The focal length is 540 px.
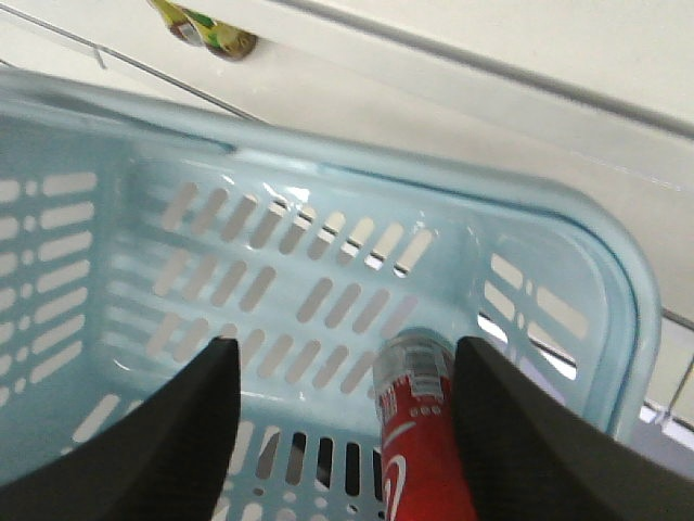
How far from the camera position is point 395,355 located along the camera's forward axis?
27.0 cm

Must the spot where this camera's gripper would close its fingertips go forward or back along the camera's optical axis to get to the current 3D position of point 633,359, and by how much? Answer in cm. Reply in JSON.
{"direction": "forward", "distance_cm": 4.1}

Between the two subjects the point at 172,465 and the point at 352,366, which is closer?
the point at 172,465

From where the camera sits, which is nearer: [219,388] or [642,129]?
[219,388]

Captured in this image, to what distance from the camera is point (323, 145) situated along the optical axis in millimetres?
164

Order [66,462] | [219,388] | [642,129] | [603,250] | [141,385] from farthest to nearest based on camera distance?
[141,385], [642,129], [603,250], [219,388], [66,462]

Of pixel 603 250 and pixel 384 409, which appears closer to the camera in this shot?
pixel 603 250

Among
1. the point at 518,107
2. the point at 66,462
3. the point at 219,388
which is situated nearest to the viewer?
the point at 66,462

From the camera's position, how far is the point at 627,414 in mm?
166

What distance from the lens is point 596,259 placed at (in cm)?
18.0

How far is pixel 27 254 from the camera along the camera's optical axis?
0.271m

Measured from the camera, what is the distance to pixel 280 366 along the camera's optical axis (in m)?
0.344

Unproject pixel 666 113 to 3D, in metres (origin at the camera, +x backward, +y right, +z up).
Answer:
(-0.235, 0.139, 0.057)

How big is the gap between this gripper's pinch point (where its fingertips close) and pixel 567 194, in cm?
10.3

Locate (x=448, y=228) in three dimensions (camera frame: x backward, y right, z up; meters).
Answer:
(-0.325, 0.061, 0.010)

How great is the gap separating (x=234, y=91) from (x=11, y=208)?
297 mm

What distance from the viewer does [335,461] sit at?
13.00 inches

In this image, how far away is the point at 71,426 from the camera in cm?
32.5

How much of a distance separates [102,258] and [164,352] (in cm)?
7.2

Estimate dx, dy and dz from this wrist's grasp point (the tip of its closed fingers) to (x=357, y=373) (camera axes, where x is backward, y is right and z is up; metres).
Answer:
(-0.222, 0.006, -0.053)

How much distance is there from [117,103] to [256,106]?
0.336 metres

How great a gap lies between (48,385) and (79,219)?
103 mm

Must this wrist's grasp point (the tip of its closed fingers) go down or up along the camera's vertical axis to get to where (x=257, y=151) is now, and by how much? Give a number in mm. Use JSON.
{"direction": "up", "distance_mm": 59}

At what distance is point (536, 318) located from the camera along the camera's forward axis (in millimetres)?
227

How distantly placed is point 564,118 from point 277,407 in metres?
0.241

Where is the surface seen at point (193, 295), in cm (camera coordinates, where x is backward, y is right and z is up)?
(-34.1, -9.9, -3.3)
